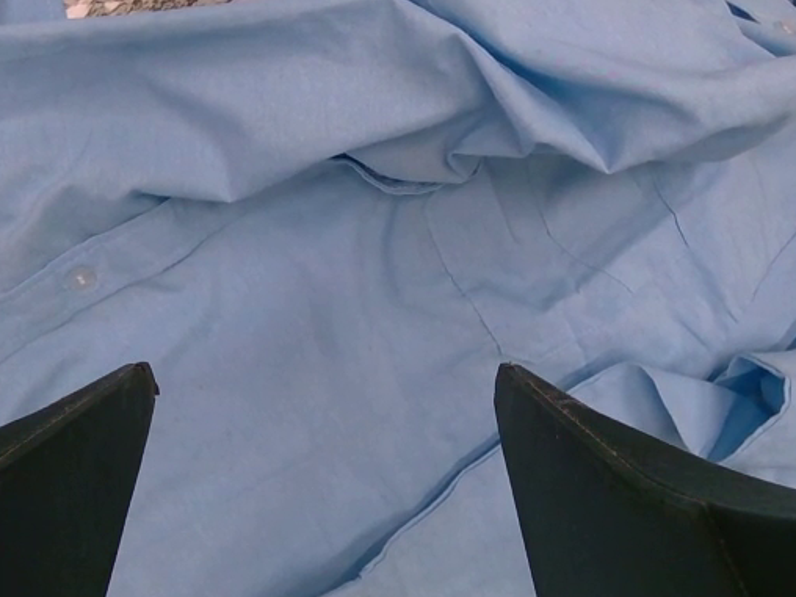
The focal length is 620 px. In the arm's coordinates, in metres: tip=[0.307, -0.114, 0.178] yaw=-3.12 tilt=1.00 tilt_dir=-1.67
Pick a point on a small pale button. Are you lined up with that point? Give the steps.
Small pale button: at (80, 279)
Where the gripper would land, going straight down: (279, 375)
Gap right in the picture ≈ -0.091 m
Gap up in the picture ≈ 0.044 m
Picture right, in the arm's axes = (cos(yaw), sin(yaw)) = (cos(-3.12), sin(-3.12)) = (-1.000, -0.022)
Picture up, in the arm's axes = (-sin(yaw), cos(yaw)) = (0.022, -1.000)
Move = gap right * picture right + gap up * picture up = -0.091 * (-1.000, -0.022) + 0.044 * (0.022, -1.000) = (0.092, -0.042) m
New position = tip + move = (0.307, -0.114) + (0.092, -0.042) = (0.399, -0.156) m
Distance to move = sqrt(0.092^2 + (-0.042)^2) = 0.101 m
Lined up (within 0.02 m)? 0.101 >= 0.02, so no
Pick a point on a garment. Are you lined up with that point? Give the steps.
Garment: at (296, 138)
Where the gripper would land, going straight down: (279, 375)
Gap right in the picture ≈ 0.002 m
Gap up in the picture ≈ 0.094 m
Picture right, in the arm's axes = (cos(yaw), sin(yaw)) = (cos(-3.12), sin(-3.12)) = (-1.000, -0.022)
Picture up, in the arm's axes = (-sin(yaw), cos(yaw)) = (0.022, -1.000)
Move = gap right * picture right + gap up * picture up = 0.002 * (-1.000, -0.022) + 0.094 * (0.022, -1.000) = (0.000, -0.094) m
New position = tip + move = (0.307, -0.114) + (0.000, -0.094) = (0.307, -0.208) m
Distance to move = sqrt(0.000^2 + (-0.094)^2) = 0.094 m
Lined up (within 0.02 m)? 0.094 >= 0.02, so no
